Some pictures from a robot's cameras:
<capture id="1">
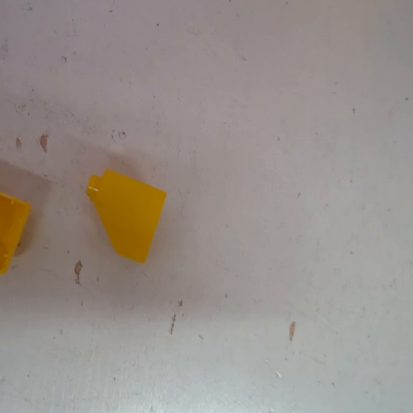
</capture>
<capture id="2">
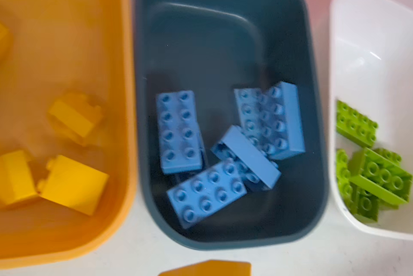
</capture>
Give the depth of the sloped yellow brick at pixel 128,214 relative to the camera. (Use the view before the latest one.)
The distance from the camera to the sloped yellow brick at pixel 128,214 is 150 mm.
